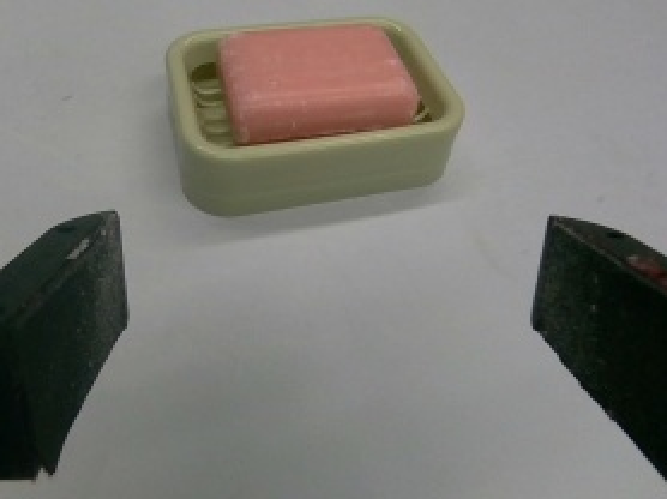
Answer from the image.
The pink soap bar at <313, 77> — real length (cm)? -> About 7.5 cm.
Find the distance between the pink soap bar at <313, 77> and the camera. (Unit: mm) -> Its depth is about 208 mm.
